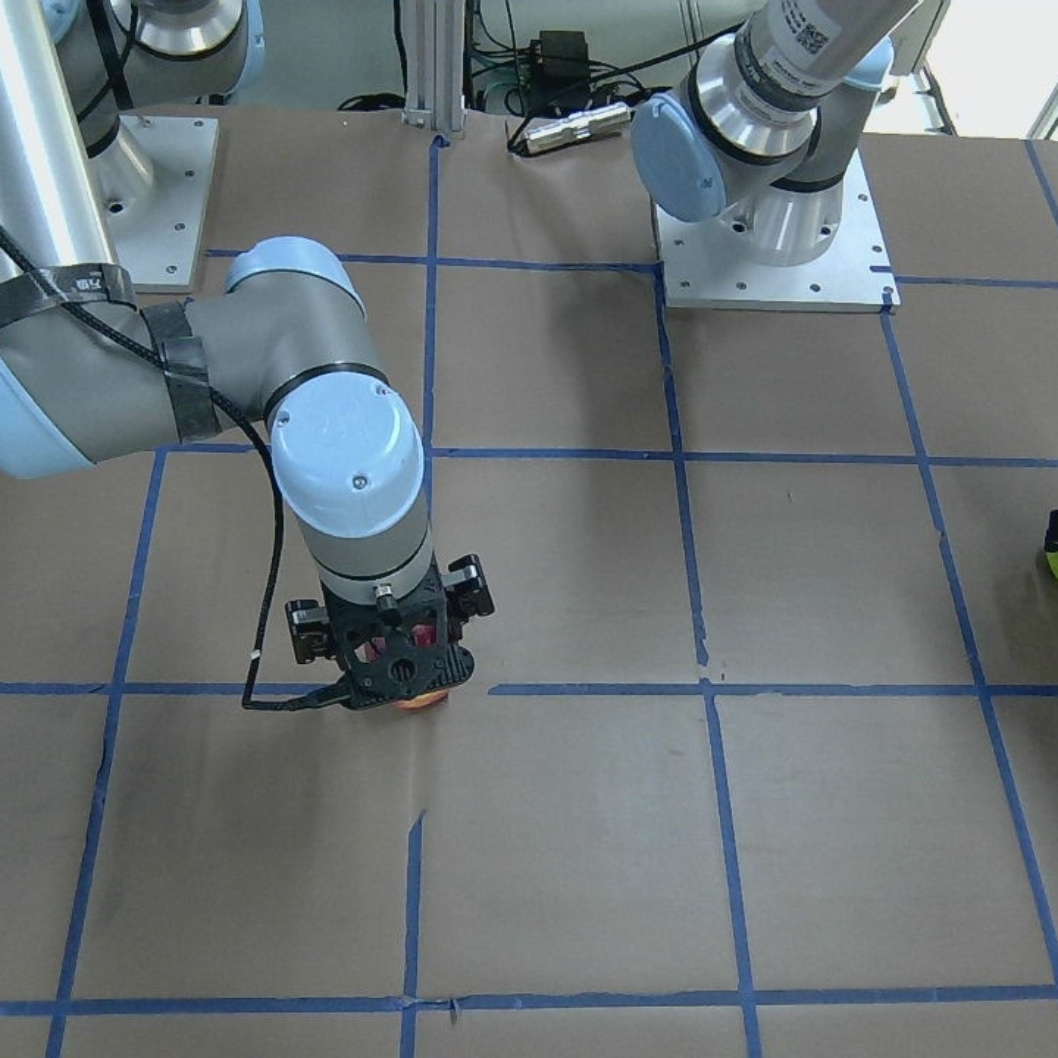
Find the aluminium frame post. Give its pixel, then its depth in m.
(435, 30), 1.090 m
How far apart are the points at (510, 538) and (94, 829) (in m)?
0.41
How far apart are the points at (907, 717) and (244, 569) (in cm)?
58.3
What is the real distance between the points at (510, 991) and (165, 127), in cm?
97.1
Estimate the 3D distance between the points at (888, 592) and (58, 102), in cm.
74.9
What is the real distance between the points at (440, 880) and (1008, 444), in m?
0.69
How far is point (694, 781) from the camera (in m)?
0.83
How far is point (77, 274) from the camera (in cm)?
54.2
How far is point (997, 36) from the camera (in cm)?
240.4
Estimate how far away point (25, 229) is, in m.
0.53
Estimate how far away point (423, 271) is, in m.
1.08
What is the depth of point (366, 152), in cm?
116.8
